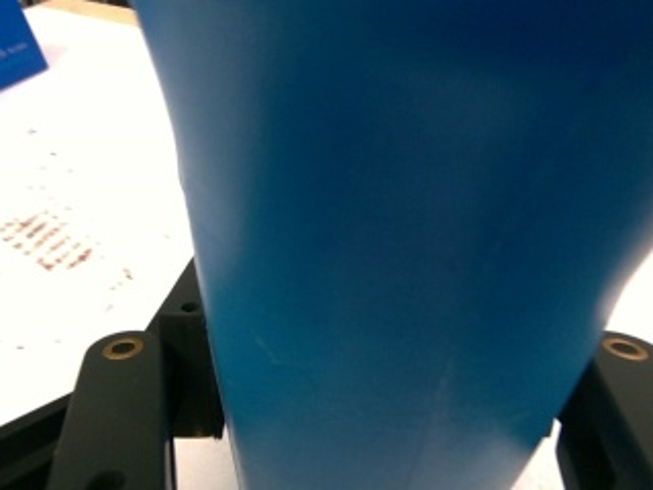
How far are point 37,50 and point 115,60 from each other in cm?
7.0

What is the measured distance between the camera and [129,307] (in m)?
0.212

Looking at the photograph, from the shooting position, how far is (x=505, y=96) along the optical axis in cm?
3.5

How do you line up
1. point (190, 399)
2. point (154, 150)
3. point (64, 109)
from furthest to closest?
1. point (64, 109)
2. point (154, 150)
3. point (190, 399)

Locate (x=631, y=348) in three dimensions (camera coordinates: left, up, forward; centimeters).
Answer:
(-5.1, -1.7, 7.7)

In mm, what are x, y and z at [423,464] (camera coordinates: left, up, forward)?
(-14, -33, 67)

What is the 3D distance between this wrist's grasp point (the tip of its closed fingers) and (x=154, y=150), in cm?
24.8

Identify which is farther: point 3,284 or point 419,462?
point 3,284

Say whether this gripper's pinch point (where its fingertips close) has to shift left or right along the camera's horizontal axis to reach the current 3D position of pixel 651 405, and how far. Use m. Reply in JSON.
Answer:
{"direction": "right", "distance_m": 0.042}

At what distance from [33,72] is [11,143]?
0.133 m

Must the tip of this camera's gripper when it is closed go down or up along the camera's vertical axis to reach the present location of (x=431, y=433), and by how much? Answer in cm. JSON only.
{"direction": "down", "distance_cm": 2.0}

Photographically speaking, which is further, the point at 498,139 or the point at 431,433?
the point at 431,433

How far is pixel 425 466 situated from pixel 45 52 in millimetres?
562

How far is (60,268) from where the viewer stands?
233 mm

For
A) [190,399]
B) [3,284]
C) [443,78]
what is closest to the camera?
[443,78]

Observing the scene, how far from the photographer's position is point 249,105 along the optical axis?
3.8 centimetres

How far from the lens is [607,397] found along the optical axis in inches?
2.56

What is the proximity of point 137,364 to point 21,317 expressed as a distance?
18.7 cm

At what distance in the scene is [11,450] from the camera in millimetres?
61

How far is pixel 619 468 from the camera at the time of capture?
0.191ft

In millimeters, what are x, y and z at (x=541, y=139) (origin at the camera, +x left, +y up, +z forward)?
(-18, 9, 37)

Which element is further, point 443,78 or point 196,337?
point 196,337

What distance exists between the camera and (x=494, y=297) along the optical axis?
4.8cm

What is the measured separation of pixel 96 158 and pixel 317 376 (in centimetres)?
31.0

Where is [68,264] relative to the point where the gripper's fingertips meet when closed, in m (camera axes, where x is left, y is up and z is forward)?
(0.144, -0.004, 0.122)

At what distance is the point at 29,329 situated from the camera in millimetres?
204

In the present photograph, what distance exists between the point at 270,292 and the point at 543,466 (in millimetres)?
150
